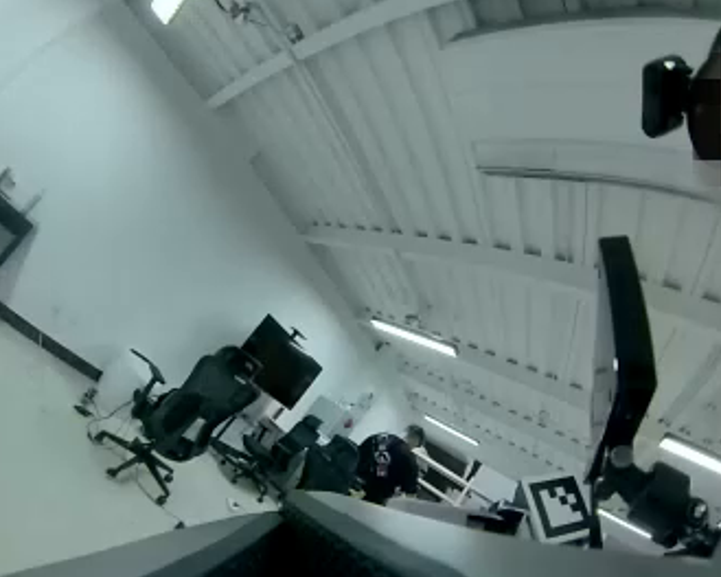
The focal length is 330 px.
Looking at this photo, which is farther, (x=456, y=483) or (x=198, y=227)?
(x=456, y=483)

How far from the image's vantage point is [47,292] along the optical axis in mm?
1983

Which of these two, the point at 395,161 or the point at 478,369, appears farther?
the point at 478,369

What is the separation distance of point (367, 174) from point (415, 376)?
3.79 meters

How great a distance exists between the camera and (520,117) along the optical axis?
143.7cm

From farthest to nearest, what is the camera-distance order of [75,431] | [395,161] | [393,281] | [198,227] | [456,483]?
[456,483], [393,281], [198,227], [395,161], [75,431]

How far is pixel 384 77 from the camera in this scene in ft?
6.48

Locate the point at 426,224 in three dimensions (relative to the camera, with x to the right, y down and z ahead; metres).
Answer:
(0.563, -0.541, 2.891)

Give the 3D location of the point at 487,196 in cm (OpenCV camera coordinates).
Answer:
(87.6, -63.3, 229.2)

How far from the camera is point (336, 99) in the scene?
7.575 ft

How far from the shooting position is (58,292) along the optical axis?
205.2 centimetres

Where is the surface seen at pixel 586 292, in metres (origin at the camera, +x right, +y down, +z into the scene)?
(1.512, -0.006, 2.119)

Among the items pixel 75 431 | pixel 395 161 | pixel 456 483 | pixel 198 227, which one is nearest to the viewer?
pixel 75 431

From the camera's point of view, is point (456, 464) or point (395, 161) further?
point (456, 464)

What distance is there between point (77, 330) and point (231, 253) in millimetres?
1691

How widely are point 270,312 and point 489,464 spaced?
172.56 inches

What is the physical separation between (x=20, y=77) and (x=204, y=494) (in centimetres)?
370.5

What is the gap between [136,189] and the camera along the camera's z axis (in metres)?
2.45

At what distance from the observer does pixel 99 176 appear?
2.19 metres

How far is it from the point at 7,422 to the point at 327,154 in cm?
300.0

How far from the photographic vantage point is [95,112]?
2.06 meters

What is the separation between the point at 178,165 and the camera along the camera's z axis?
269.7 centimetres

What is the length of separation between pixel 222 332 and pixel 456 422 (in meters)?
4.28
